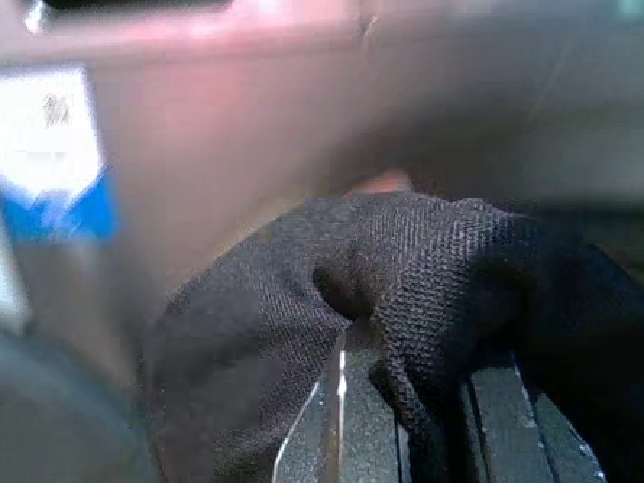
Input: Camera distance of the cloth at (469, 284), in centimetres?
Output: About 9.0 centimeters
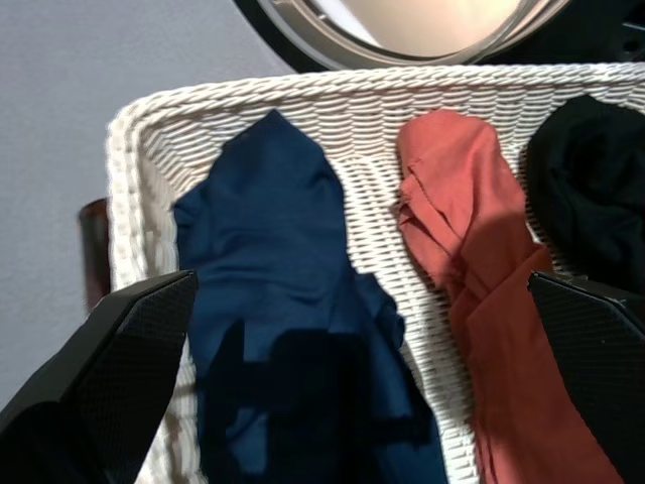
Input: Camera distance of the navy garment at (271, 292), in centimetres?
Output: About 20.2 centimeters
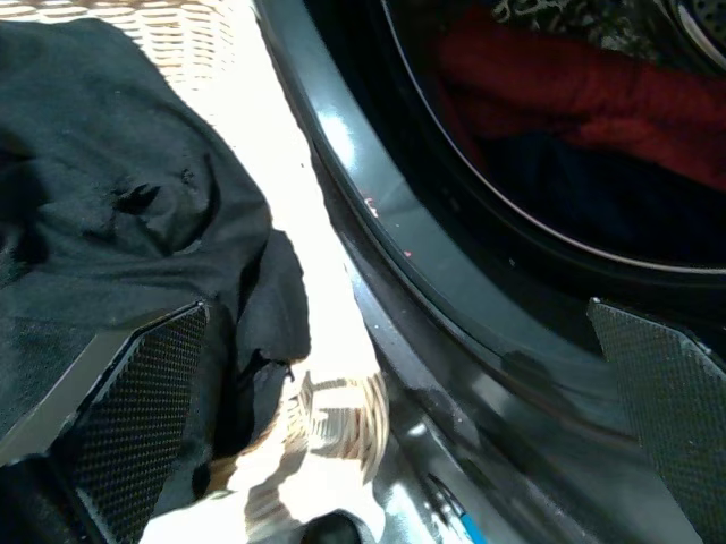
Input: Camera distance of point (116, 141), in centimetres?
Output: About 22.0 centimeters
